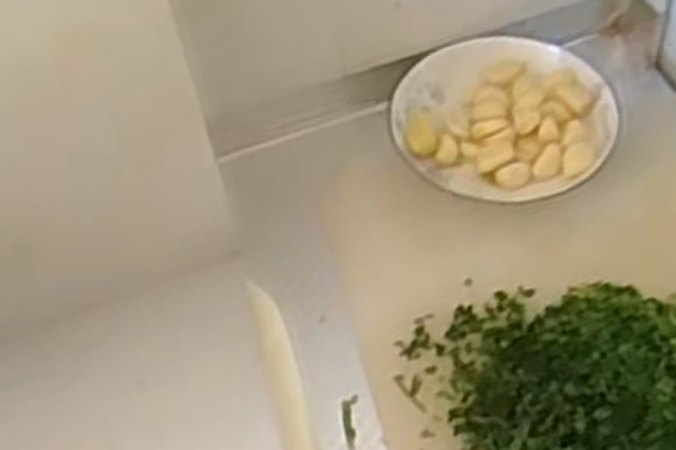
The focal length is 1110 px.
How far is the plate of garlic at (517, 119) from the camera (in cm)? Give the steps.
Endpoints: (388, 118), (619, 118)
Actual size ~ 17.9 cm
Size in pixels = 619 - 388 = 231 px
Distance = focal length * actual size / size in pixels = 1110 * 17.9 / 231 = 86.0 cm
